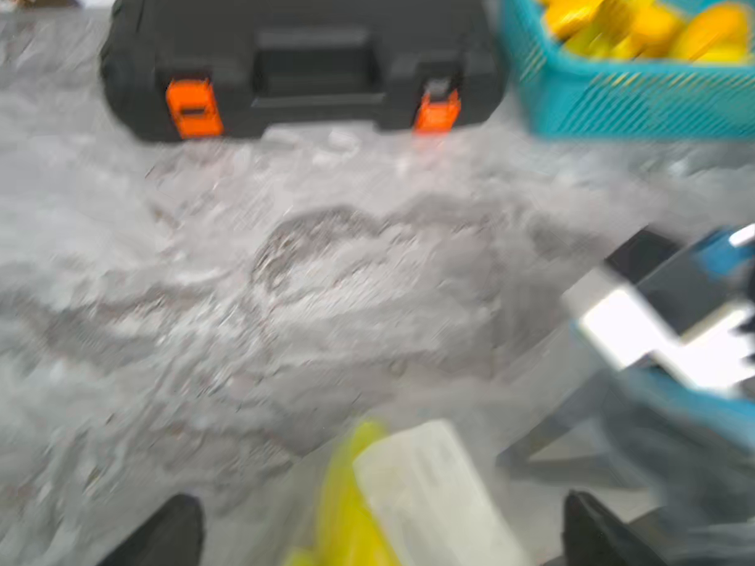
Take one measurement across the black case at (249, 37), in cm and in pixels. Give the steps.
Actual span ≈ 34.1 cm
Edge pixels: (108, 37), (492, 37)
Span in the image = 492 − 108 = 384 px
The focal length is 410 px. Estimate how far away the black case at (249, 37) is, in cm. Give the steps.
Distance = focal length × actual span / span in the image = 410 × 34.1 / 384 = 36.4 cm
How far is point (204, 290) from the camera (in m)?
0.337
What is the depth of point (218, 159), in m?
0.401
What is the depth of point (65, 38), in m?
0.473
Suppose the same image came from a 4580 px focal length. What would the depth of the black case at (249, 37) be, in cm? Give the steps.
Distance = focal length × actual span / span in the image = 4580 × 34.1 / 384 = 406.7 cm
